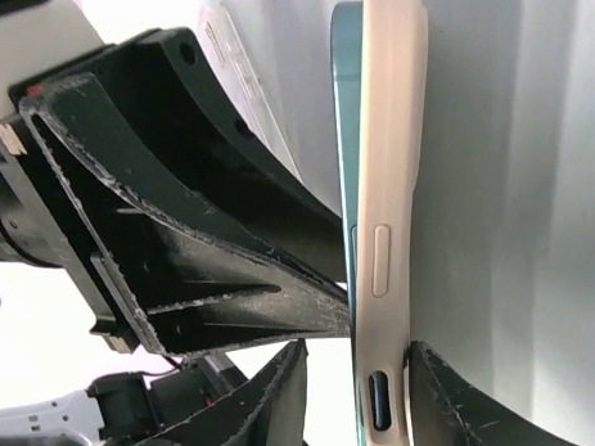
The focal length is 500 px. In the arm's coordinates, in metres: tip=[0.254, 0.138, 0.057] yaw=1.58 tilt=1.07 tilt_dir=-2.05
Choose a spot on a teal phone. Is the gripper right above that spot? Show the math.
Teal phone: at (346, 23)
Spot straight below the gripper: (467, 310)
Offset right in the picture ≈ -0.004 m
Offset up in the picture ≈ 0.086 m
Picture right, in the arm's axes = (cos(yaw), sin(yaw)) = (cos(1.58), sin(1.58)) = (-0.009, 1.000)
Picture up, in the arm's axes = (-sin(yaw), cos(yaw)) = (-1.000, -0.009)
Move = offset right × picture right + offset up × picture up = -0.004 × (-0.009, 1.000) + 0.086 × (-1.000, -0.009) = (-0.086, -0.005) m
Goal = tip + move = (0.254, 0.138) + (-0.086, -0.005) = (0.168, 0.133) m
Length of the move = √((-0.086)² + (-0.005)²) = 0.086 m
Lined up (within 0.02 m)? 0.086 ≥ 0.02, so no
